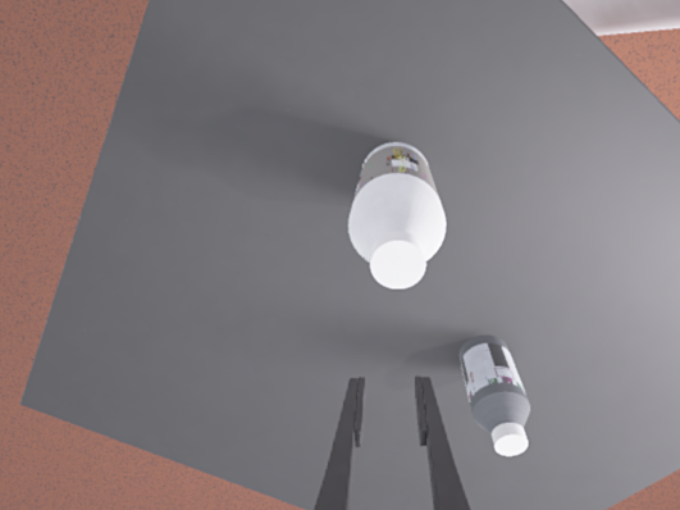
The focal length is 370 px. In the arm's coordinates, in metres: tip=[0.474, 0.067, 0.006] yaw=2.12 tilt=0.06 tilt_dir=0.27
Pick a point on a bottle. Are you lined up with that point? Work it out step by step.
Bottle: pixel (396, 214)
Going straight down, the gripper lands at: (390, 253)
Error right in the picture: about 0.004 m
Error up in the picture: about 0.012 m
Picture right, in the arm's axes = (cos(yaw), sin(yaw)) = (cos(2.12), sin(2.12)) = (-0.522, 0.853)
Picture up, in the arm's axes = (-sin(yaw), cos(yaw)) = (-0.853, -0.522)
Move = error right * picture right + error up * picture up = 0.004 * (-0.522, 0.853) + 0.012 * (-0.853, -0.522) = (-0.012, -0.003) m
Target = tip + move = (0.474, 0.067) + (-0.012, -0.003) = (0.462, 0.064) m
Distance to move = sqrt((-0.012)^2 + (-0.003)^2) = 0.012 m
Lined up (within 0.02 m)? 0.012 < 0.02, so yes
